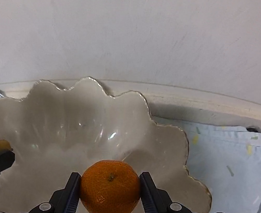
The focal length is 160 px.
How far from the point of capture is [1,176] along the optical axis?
147 millimetres

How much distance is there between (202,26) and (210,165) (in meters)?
0.17

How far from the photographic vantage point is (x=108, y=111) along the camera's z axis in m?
0.18

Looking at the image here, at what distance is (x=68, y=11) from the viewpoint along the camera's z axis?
137 millimetres

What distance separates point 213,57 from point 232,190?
170mm

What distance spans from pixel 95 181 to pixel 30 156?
0.14 metres

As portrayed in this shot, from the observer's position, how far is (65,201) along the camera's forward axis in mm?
72

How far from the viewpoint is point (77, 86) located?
0.621 ft

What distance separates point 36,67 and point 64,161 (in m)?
0.13

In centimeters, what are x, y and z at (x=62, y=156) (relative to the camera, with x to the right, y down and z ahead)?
(-8.6, 6.2, 18.3)

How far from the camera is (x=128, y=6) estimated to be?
13.5 cm

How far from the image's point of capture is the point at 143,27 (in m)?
0.15

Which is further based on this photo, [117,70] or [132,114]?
[117,70]

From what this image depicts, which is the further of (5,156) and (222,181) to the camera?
(222,181)

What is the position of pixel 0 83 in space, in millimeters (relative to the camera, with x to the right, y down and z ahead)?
(-212, -49, 203)

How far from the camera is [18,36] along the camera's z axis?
14.9cm
